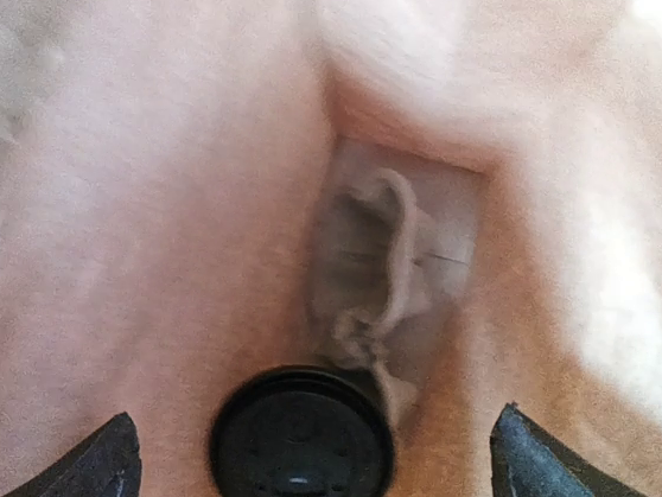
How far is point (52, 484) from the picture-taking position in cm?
5.6

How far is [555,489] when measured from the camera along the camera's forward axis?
6.6cm

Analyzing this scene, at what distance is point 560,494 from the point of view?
0.063m

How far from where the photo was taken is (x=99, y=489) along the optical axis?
7.0cm

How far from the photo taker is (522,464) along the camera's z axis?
80 mm

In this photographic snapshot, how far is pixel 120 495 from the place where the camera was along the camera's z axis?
7.9cm

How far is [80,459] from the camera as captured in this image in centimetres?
6.6

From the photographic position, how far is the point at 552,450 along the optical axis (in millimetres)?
72
